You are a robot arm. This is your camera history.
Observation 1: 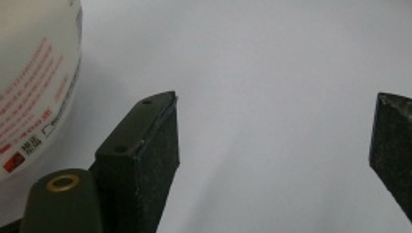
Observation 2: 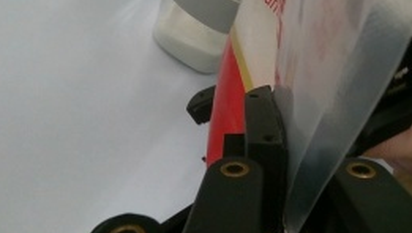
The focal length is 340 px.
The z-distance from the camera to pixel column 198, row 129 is 0.293 m.
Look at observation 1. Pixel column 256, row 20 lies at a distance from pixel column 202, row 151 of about 0.109 m.
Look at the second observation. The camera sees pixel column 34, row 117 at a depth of 0.263 m.
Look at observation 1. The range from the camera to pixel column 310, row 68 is 0.237 m.
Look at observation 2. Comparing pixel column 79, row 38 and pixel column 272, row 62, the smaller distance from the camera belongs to pixel column 272, row 62.
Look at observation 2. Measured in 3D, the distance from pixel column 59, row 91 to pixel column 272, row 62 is 0.207 m.
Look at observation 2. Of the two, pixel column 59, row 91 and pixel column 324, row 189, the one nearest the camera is pixel column 324, row 189.
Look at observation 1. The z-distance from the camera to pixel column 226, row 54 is 0.229 m.
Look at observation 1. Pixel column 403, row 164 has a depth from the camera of 0.084 m.
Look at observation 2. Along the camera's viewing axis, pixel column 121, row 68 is 0.295 m out.
